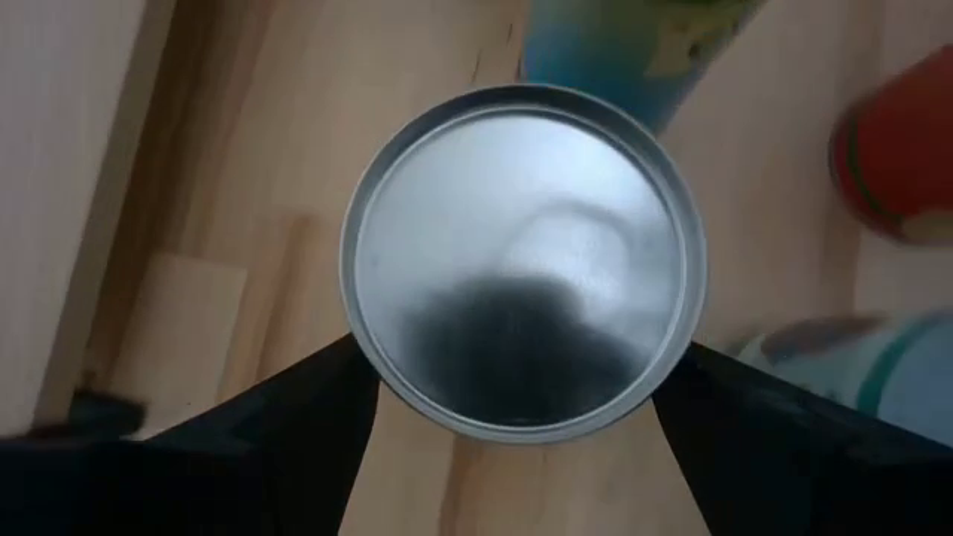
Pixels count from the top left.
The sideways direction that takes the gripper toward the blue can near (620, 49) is right.
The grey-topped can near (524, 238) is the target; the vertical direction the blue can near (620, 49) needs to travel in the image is down.
